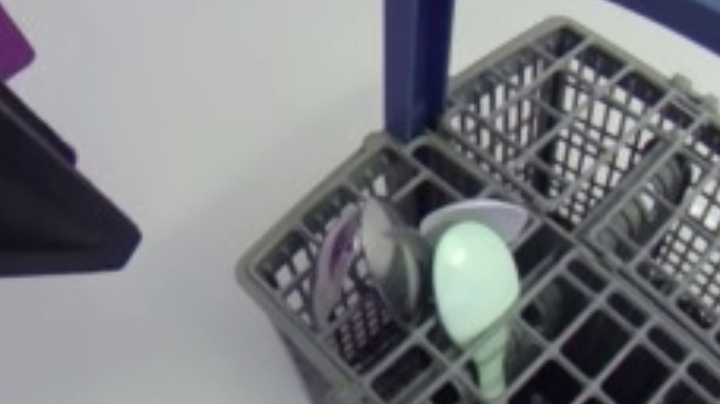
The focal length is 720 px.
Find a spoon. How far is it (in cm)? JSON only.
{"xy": [475, 273], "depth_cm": 17.3}
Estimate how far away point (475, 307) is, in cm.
17.5
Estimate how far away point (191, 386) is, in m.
0.319
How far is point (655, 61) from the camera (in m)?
0.361
